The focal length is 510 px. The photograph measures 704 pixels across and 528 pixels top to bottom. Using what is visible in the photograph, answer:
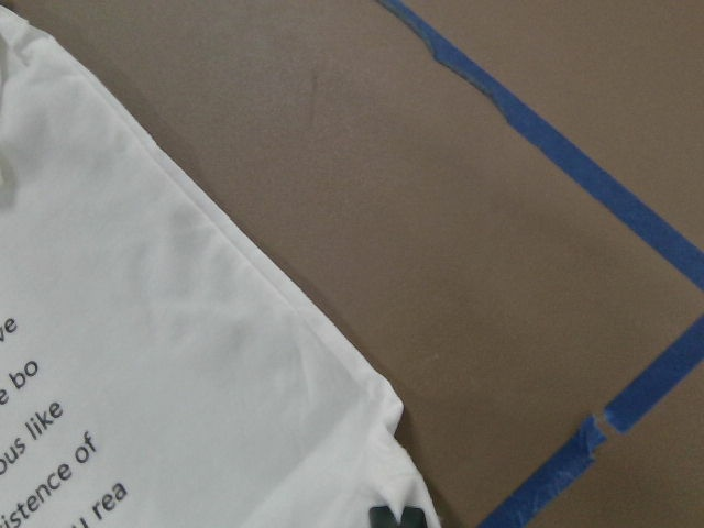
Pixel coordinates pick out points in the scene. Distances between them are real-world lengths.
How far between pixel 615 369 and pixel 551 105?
0.100 m

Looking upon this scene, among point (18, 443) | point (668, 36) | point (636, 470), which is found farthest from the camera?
point (18, 443)

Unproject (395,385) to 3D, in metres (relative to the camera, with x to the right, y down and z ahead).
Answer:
(0.016, 0.046, 0.189)

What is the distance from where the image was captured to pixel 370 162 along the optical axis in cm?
20.6

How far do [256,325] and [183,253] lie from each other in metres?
0.045

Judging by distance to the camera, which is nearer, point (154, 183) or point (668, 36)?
point (668, 36)

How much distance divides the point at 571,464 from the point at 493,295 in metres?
0.063

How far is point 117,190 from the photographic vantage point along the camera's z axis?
22.4cm

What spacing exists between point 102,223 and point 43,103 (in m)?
0.070

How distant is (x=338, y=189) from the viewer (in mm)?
207

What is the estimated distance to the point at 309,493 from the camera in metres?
0.183

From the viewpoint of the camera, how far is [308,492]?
184 millimetres

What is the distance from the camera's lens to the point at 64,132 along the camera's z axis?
0.774ft

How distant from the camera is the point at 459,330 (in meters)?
0.188

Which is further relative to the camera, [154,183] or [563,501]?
[154,183]

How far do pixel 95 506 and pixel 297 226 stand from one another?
137 millimetres

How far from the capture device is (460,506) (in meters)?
0.177

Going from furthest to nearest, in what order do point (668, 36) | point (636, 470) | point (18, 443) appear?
1. point (18, 443)
2. point (668, 36)
3. point (636, 470)

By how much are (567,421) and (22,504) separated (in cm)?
21.6

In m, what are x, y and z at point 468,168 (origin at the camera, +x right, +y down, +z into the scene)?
(0.044, -0.036, 0.197)

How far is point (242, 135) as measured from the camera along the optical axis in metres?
0.221

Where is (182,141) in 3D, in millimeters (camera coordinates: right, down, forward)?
(-77, -54, 227)

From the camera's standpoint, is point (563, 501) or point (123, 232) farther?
point (123, 232)
